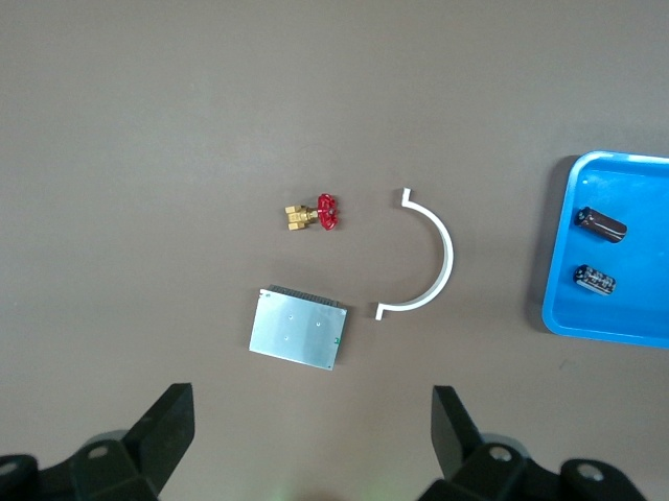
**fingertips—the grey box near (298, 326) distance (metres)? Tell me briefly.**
The distance separating the grey box near (298, 326) from the fingertips is 0.439 m.

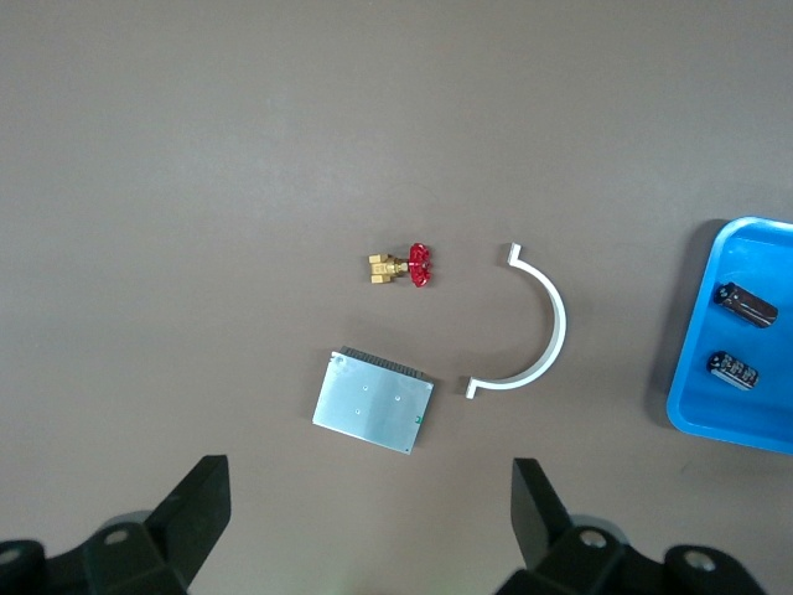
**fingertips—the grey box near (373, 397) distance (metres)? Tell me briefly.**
The distance separating the grey box near (373, 397) from the fingertips is 0.432 m.

